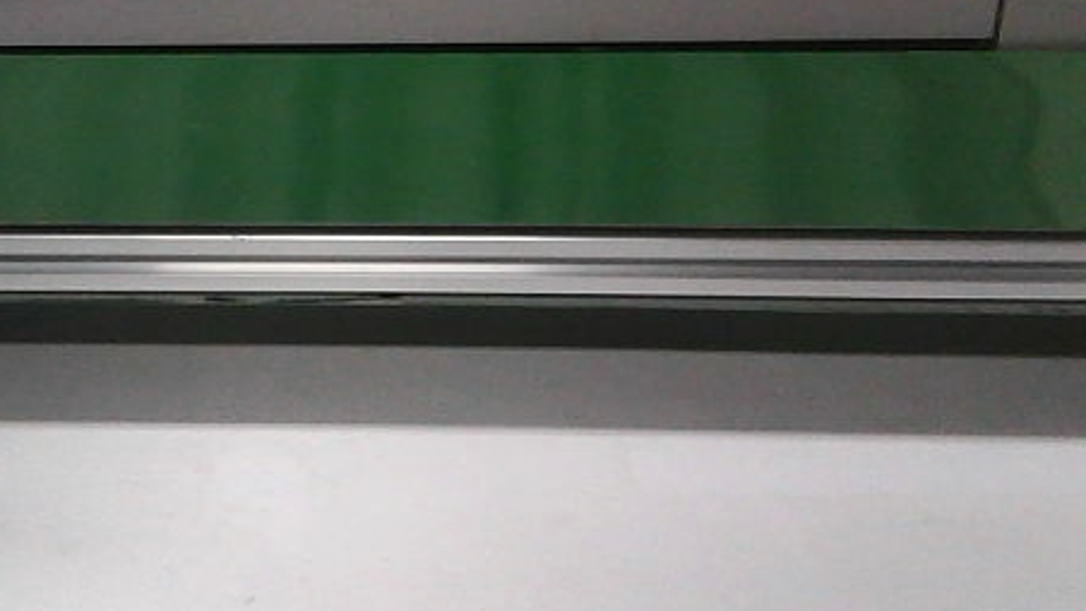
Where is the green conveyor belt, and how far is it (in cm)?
(712, 140), 40.6 cm
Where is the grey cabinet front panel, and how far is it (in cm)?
(347, 3), 69.2 cm
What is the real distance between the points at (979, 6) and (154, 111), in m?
0.485
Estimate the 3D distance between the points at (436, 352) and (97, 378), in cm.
11.6
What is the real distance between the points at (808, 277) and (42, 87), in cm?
29.5
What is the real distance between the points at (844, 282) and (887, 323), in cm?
7.9
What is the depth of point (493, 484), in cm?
35.3
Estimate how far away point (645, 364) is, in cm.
40.5
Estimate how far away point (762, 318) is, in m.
0.429
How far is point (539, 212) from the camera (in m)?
0.364
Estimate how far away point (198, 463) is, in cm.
36.3
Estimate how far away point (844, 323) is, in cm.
42.7
